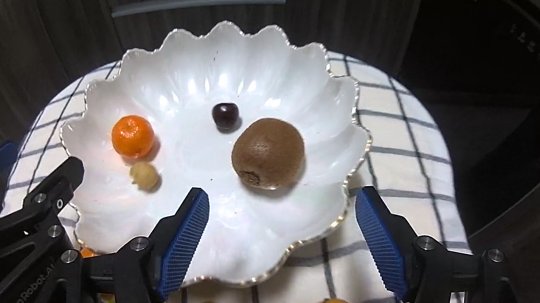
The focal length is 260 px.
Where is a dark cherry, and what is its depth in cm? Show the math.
Position in the image: (225, 115)
Edge pixels: (224, 102), (227, 132)
Size in pixels = sqrt((227 - 224)**2 + (132 - 102)**2) = 30 px
True size ~ 3.1 cm
Distance from the camera = focal length * true size / size in pixels = 260 * 3.1 / 30 = 26.9 cm
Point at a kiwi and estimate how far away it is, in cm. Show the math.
Position in the image: (268, 153)
Edge pixels: (231, 154), (305, 154)
Size in pixels = 305 - 231 = 74 px
True size ~ 6.0 cm
Distance from the camera = focal length * true size / size in pixels = 260 * 6.0 / 74 = 21.1 cm
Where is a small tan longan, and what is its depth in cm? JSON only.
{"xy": [144, 175], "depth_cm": 21.4}
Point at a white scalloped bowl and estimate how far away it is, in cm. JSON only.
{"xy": [210, 67], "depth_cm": 31.7}
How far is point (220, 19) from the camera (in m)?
0.751
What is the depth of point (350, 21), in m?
0.756
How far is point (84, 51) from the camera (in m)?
0.804
